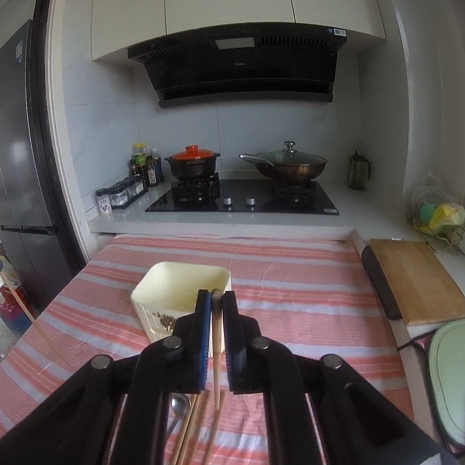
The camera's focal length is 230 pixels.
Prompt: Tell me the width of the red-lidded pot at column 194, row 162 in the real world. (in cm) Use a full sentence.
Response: From the image, the width of the red-lidded pot at column 194, row 162 is estimated at 20.4 cm.

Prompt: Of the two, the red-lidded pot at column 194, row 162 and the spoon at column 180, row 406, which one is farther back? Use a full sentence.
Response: Of the two, the red-lidded pot at column 194, row 162 and the spoon at column 180, row 406, the farther is the red-lidded pot.

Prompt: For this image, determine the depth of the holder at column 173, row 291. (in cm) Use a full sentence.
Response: Seen from the camera, the holder at column 173, row 291 lies at a depth of 47.1 cm.

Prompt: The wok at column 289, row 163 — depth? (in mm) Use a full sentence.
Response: From the lens, the wok at column 289, row 163 is about 797 mm away.

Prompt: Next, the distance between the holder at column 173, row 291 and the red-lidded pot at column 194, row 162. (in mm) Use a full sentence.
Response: The red-lidded pot at column 194, row 162 lies at a distance from the holder at column 173, row 291 of about 623 mm.

